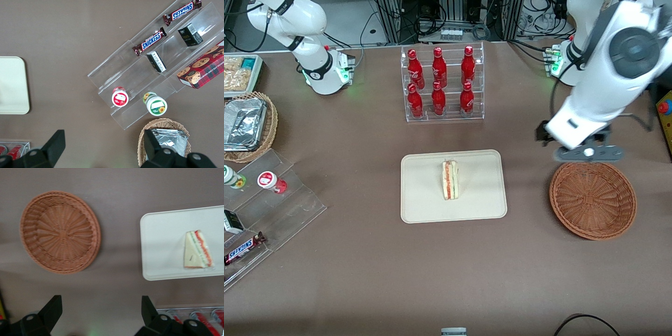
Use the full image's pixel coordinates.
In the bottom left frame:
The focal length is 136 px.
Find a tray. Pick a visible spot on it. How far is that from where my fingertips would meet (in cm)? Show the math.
Where the fingertips would meet: pixel (102, 297), depth: about 16.3 cm
Tray: pixel (161, 245), depth: about 52.2 cm
Forward = object depth - fingertip depth = 52.2 - 16.3 = 35.9 cm
Right of the fingertips: about 19.9 cm
Down from the fingertips: about -8.6 cm
Distance = sqrt(forward^2 + right^2 + down^2) = sqrt(35.9^2 + 19.9^2 + (-8.6)^2) = 41.9 cm
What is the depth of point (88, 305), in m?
0.612
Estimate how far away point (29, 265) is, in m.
0.575
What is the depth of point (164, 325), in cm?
9.5
